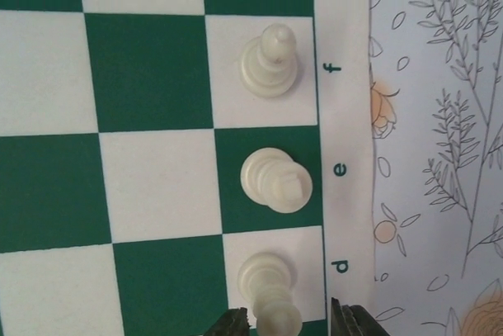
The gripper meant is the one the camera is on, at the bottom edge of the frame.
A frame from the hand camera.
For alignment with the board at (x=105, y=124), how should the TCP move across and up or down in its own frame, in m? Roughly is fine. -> 0.06m to the left, 0.05m up
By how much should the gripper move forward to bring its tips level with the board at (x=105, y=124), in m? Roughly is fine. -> 0.04m
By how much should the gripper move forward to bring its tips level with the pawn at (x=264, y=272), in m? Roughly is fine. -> 0.03m
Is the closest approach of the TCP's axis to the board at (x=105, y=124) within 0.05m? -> No
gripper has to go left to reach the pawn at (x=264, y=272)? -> Yes
